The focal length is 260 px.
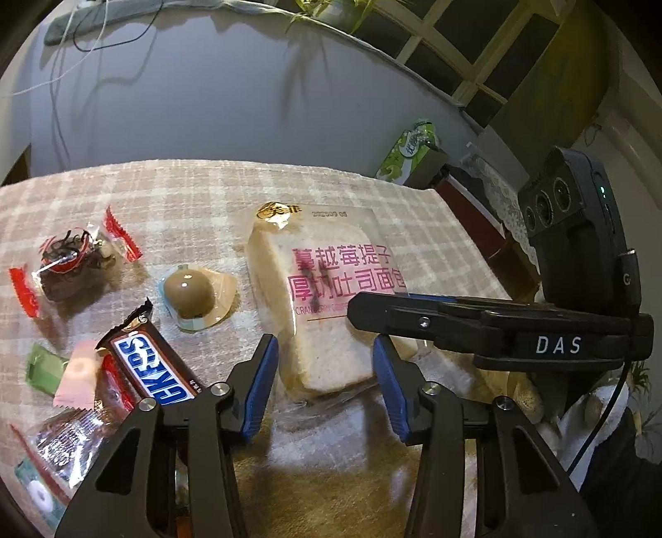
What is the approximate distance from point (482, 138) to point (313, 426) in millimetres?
1200

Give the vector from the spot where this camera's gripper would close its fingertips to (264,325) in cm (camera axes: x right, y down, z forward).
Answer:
(-3.4, -0.7, 0.6)

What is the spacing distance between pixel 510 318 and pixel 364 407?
0.102 metres

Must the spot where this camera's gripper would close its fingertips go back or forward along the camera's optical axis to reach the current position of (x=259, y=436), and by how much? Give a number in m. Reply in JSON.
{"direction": "back", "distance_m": 0.027}

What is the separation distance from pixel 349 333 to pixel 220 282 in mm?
81

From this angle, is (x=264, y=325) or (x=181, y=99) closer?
(x=264, y=325)

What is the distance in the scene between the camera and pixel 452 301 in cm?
9.8

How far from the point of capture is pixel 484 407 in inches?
2.60

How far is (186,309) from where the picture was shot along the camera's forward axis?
0.119m

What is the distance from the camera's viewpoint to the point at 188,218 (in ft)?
0.526

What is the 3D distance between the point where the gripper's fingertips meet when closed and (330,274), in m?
0.036

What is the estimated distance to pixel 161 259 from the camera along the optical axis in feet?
0.440

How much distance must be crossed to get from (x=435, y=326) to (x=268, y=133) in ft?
2.217

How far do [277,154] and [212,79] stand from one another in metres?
0.302

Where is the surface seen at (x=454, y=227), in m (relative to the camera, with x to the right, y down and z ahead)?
(0.197, -0.072, 0.350)

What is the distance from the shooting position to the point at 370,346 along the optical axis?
0.126m

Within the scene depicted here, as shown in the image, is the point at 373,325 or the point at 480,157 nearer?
the point at 373,325

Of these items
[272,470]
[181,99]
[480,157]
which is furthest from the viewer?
[480,157]

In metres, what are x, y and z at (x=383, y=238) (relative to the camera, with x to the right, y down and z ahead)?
(0.038, -0.024, 0.164)

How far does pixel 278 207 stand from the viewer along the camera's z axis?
145 millimetres

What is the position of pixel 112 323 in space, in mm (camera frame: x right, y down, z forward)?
(-114, 26, 99)

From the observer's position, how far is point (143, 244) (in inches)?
5.21

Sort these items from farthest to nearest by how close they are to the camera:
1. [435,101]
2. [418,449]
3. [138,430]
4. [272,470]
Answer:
[435,101] → [418,449] → [272,470] → [138,430]

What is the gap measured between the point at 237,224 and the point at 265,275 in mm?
66

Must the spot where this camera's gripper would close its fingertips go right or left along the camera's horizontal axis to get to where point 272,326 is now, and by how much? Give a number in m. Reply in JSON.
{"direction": "left", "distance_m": 0.027}

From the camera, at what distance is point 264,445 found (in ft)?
0.334
